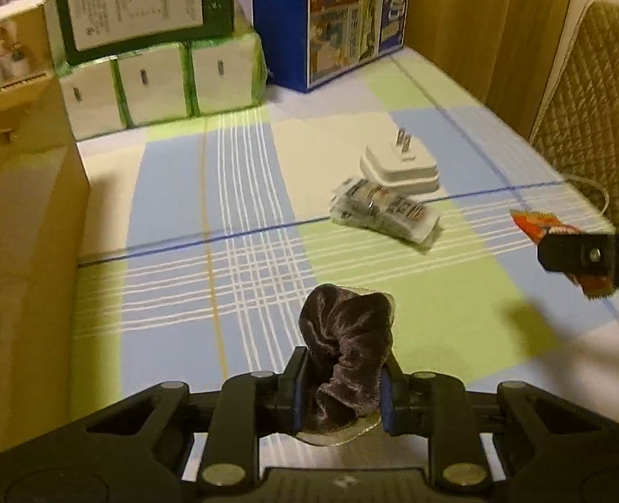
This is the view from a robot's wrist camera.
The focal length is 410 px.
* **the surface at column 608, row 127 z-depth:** 66 centimeters
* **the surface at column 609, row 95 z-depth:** 64 centimeters
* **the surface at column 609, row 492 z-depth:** 4 centimeters
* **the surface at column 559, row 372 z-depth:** 24 centimeters
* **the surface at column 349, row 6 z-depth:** 49 centimeters
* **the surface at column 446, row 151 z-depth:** 43 centimeters
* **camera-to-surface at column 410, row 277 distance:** 30 centimeters
